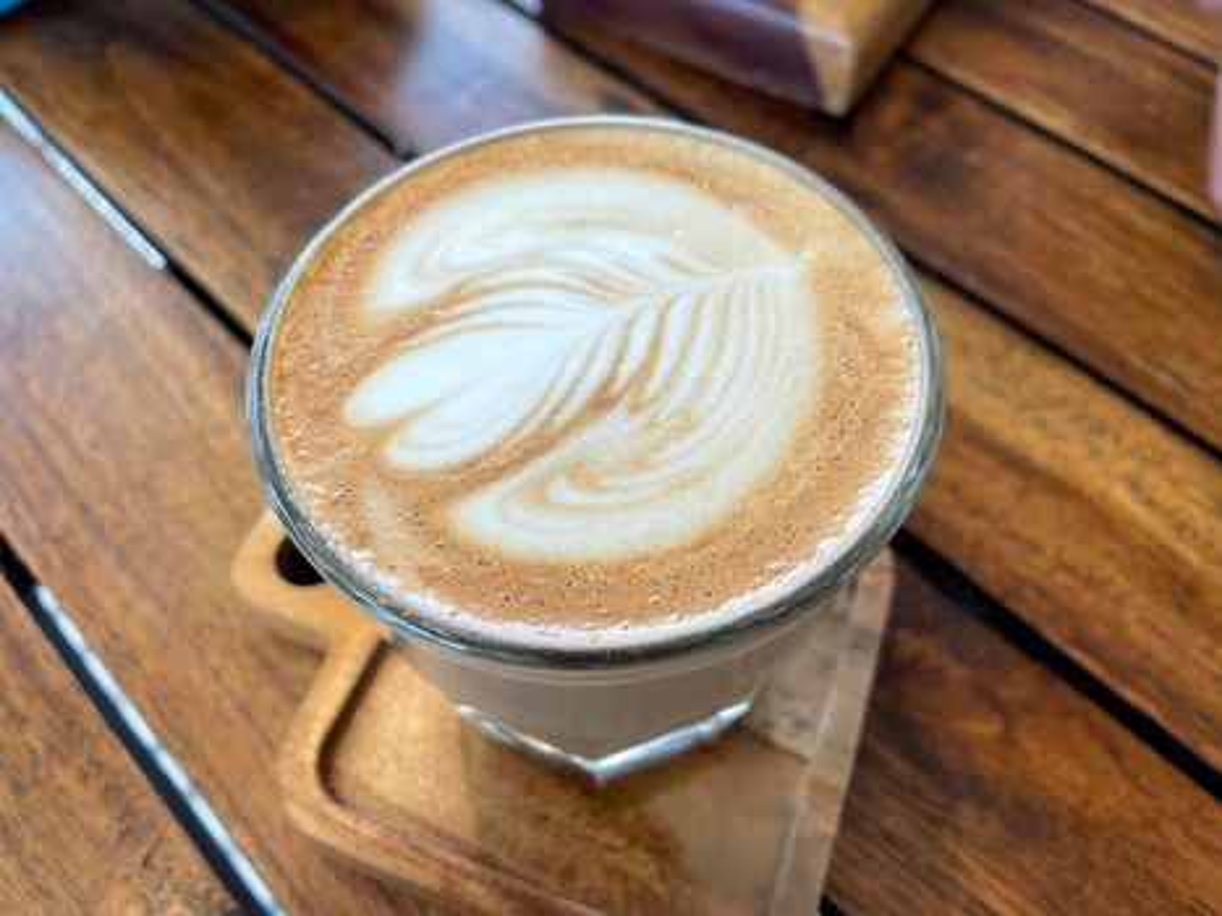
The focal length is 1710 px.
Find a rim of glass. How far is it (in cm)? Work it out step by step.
Location: (686, 639)
Edges: (257, 467), (943, 409)
Size in pixels = √((943 - 257)² + (467 - 409)²) = 688 px
Actual size ≈ 8.7 cm
Depth = focal length × actual size / size in pixels = 1710 × 8.7 / 688 = 21.6 cm
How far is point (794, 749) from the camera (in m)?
0.26
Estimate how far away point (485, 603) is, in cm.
21.3
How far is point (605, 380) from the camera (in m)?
0.23
